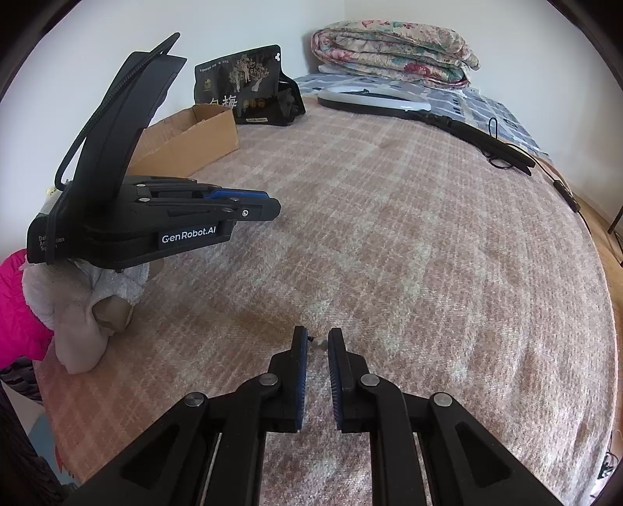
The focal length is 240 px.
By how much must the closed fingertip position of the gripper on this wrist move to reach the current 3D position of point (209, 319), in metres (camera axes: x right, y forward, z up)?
(-0.070, 0.017, 0.004)

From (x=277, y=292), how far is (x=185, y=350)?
0.241 ft

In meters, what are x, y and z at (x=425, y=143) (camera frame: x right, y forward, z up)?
(0.161, 0.283, 0.184)

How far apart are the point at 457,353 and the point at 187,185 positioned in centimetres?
21.9

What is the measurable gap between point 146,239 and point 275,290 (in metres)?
0.089

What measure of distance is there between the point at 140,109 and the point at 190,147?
210mm

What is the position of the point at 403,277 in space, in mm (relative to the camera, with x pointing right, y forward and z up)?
(61, 153, -5)

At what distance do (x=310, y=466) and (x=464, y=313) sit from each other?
0.131m

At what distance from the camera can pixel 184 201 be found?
11.0 cm

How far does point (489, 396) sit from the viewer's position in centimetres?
9.9

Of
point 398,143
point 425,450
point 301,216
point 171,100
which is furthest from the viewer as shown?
point 171,100

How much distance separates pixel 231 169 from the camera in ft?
0.857

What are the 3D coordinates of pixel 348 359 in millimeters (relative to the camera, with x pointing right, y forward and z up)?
(13, 86, -34)

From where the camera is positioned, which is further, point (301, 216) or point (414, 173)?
point (414, 173)

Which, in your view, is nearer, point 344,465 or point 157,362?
point 344,465

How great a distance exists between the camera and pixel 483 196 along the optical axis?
0.206 m

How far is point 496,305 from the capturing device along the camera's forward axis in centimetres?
13.3

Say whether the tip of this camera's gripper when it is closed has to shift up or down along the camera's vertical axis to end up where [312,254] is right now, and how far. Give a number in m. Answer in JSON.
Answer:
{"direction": "up", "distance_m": 0.048}

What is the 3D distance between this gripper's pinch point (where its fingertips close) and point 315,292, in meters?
0.032

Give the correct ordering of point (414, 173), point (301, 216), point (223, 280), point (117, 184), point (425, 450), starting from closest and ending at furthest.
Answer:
point (425, 450), point (117, 184), point (223, 280), point (301, 216), point (414, 173)

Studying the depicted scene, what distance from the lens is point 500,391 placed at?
9.9 centimetres

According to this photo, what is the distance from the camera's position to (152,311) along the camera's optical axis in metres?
0.151

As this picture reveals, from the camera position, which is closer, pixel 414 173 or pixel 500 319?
pixel 500 319

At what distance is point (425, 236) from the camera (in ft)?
0.573

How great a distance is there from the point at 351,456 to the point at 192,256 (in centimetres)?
18.0

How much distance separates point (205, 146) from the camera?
0.256 metres

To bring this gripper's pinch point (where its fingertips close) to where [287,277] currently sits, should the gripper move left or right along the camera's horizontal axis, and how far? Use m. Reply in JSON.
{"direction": "left", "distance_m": 0.019}
